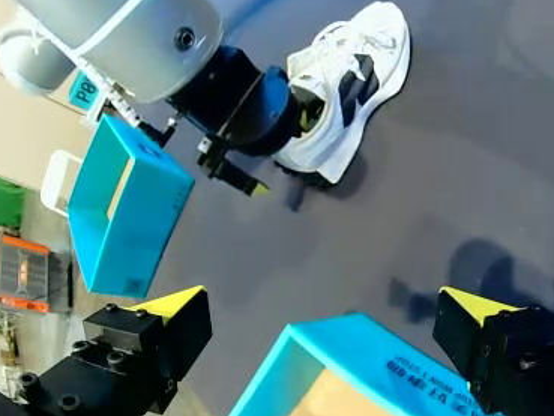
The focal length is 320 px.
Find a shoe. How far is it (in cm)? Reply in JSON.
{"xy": [355, 63], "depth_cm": 38.3}
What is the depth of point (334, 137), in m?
0.392
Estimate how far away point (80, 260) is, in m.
0.530
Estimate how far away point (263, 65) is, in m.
0.599
